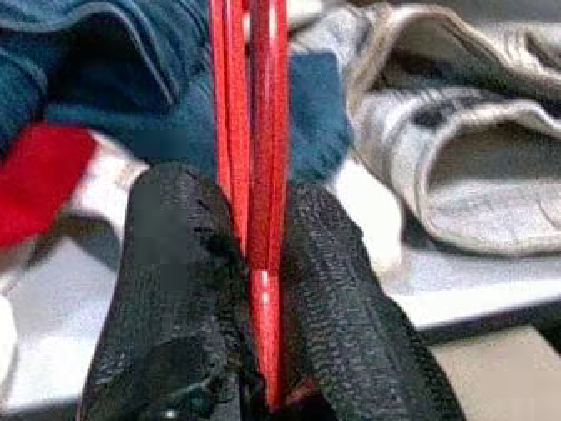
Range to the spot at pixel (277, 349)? It's roughly 0.070 m from the lens.
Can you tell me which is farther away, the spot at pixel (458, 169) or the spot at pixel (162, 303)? The farther one is the spot at pixel (458, 169).
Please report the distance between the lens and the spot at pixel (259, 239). About 0.077 m.
